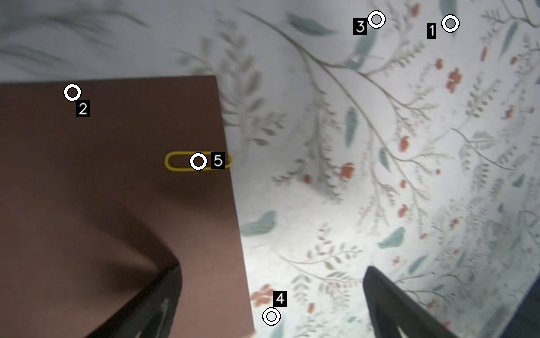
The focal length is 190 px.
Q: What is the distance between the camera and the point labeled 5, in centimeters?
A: 8.8 centimetres
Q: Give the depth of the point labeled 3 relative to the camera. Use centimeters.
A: 10.5 centimetres
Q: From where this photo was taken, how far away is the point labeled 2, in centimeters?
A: 6.6 centimetres
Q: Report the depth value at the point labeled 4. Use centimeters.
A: 13.2 centimetres
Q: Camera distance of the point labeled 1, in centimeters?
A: 12.7 centimetres
